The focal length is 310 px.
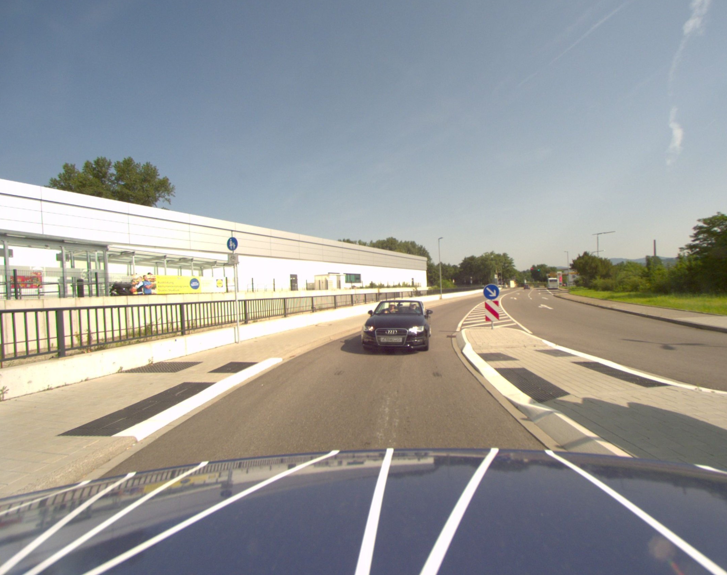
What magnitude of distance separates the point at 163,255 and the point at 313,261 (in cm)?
1988

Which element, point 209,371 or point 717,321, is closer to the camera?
point 209,371

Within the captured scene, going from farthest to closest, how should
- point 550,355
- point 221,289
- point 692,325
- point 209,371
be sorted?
point 221,289, point 692,325, point 550,355, point 209,371

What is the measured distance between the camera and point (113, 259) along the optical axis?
21216 mm

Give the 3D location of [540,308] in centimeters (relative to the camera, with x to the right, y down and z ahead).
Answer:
(1443, 167, 2384)

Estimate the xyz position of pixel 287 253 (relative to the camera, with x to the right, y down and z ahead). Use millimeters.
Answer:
(-8463, -3874, 36100)

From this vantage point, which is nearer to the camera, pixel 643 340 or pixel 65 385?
pixel 65 385

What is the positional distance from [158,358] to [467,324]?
12.5 meters

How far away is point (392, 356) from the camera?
8223 millimetres

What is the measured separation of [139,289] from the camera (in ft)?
54.6

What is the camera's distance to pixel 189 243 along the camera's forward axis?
89.8 feet

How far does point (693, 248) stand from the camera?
24468mm

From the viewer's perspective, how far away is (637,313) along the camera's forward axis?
16790mm

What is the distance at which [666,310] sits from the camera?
55.0 ft

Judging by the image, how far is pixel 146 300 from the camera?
16778 millimetres

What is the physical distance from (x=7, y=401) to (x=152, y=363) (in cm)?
224

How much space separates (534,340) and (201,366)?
1014 centimetres

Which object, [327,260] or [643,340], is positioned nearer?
[643,340]

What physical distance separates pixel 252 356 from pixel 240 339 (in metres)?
1.94

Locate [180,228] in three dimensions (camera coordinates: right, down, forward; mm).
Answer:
(-14787, -4754, 26842)

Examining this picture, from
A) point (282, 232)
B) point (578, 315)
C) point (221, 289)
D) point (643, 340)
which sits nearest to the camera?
point (643, 340)

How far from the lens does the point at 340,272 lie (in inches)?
1755

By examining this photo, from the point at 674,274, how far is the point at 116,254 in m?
46.8
